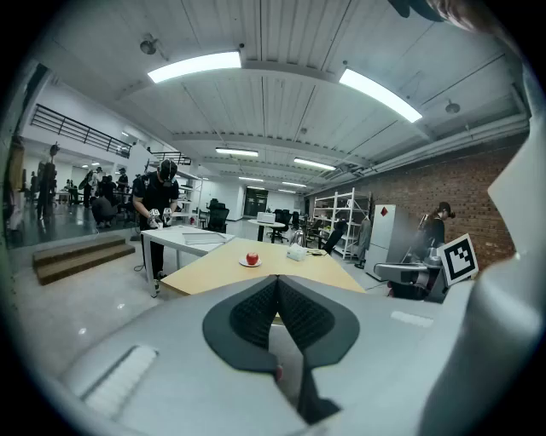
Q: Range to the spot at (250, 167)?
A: The z-distance from the camera to the spot at (250, 167) is 515.4cm.
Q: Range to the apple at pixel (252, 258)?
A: The z-distance from the camera to the apple at pixel (252, 258) is 76.3cm.
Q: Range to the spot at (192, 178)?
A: The z-distance from the camera to the spot at (192, 178) is 383.5cm.
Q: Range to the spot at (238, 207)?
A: The z-distance from the camera to the spot at (238, 207) is 585.6cm.
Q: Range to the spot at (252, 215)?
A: The z-distance from the camera to the spot at (252, 215) is 618.6cm.
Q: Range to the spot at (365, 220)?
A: The z-distance from the camera to the spot at (365, 220) is 271.3cm.
